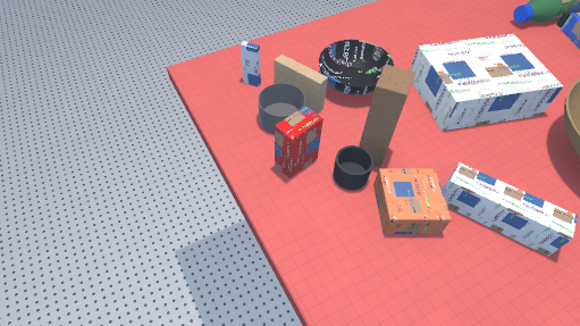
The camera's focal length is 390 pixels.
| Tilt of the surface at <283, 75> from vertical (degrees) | 0 |
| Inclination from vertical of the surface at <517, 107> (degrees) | 0 |
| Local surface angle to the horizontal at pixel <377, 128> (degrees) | 90 |
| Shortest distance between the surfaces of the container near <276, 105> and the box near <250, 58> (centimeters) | 5 |
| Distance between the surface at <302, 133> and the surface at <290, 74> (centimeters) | 15 |
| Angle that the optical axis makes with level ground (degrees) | 53 |
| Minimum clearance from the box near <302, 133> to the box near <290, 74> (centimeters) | 7 |
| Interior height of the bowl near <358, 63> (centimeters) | 4 |
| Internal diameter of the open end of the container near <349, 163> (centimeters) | 4 |
